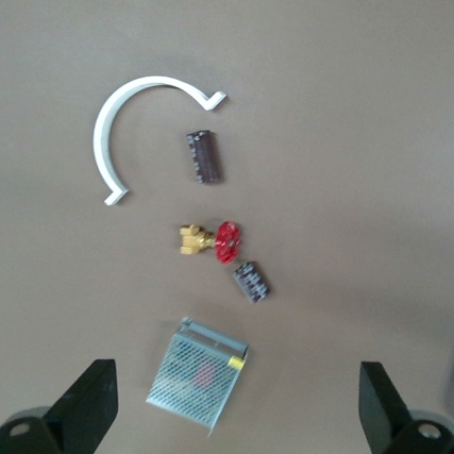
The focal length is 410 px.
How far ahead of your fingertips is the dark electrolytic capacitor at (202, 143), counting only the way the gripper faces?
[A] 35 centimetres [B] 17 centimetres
[A]
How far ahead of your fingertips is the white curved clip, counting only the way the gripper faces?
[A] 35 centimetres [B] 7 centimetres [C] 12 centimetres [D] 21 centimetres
[A]
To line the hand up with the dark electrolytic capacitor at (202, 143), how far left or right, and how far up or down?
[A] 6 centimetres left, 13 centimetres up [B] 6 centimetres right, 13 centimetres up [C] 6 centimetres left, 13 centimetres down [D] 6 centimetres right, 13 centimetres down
[A]
